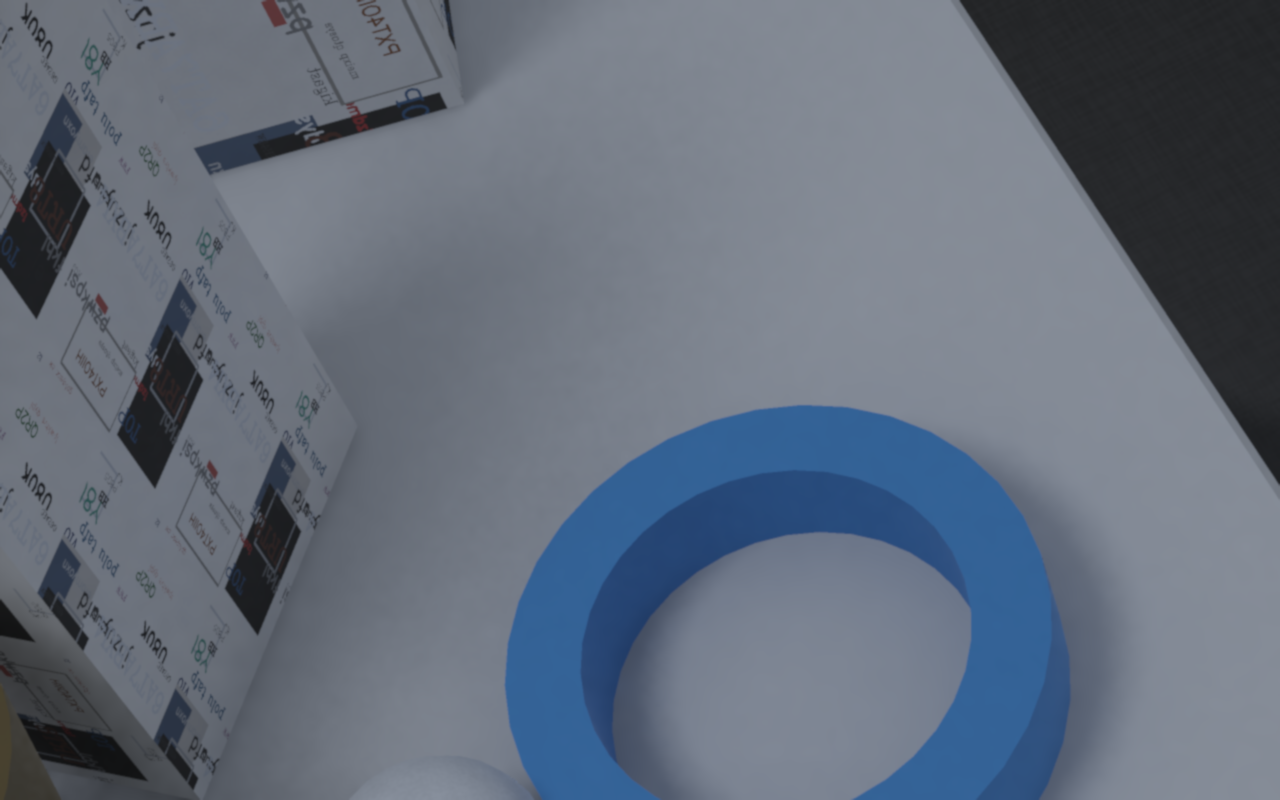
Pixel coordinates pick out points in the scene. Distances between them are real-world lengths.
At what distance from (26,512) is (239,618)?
0.088m

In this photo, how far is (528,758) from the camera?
0.652 metres

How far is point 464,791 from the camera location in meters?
0.631

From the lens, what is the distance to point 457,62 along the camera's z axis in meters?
0.783

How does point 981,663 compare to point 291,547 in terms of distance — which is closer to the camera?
point 981,663

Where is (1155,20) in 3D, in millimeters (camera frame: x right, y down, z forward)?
(247, -182, 1643)

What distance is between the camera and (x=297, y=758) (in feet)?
2.275

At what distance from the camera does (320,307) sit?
75.6cm

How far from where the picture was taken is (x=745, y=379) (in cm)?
71.6

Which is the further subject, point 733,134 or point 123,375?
point 733,134

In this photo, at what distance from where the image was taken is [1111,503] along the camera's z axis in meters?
0.678

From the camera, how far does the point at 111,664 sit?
652 mm

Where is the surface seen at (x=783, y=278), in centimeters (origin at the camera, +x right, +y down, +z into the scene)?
(3.0, -2.6, 72.8)

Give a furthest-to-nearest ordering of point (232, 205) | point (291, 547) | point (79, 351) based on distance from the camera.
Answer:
point (232, 205) → point (291, 547) → point (79, 351)

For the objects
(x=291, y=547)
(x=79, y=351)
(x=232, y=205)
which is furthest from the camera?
(x=232, y=205)

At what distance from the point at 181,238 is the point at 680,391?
119 millimetres

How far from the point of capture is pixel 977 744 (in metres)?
0.629

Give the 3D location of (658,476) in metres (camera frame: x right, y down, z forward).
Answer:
(0.004, 0.015, 0.679)

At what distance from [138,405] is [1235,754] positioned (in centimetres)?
21.6

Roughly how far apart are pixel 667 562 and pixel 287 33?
153mm

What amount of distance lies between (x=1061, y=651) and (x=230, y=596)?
168 millimetres

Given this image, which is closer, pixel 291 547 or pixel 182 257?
pixel 182 257

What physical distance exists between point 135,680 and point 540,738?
0.260 ft
